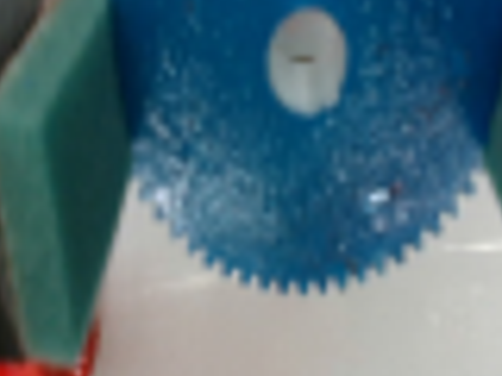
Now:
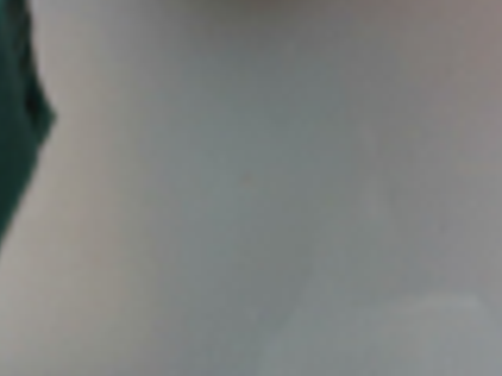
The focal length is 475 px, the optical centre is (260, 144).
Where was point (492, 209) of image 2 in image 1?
out of view
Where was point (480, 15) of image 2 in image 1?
out of view
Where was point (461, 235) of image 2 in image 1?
out of view
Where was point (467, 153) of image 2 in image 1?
out of view
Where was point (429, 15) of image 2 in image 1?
out of view
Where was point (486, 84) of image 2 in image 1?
out of view
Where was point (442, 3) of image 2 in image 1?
out of view
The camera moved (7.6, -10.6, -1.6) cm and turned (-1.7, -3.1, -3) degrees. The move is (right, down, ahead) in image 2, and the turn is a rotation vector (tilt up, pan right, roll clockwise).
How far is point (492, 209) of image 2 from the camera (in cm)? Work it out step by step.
In image 1: out of view, so can't triangulate
Depth by eye ≈ 29.8 cm
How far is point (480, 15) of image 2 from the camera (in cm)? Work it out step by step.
In image 1: out of view, so can't triangulate
Depth by eye ≈ 25.9 cm
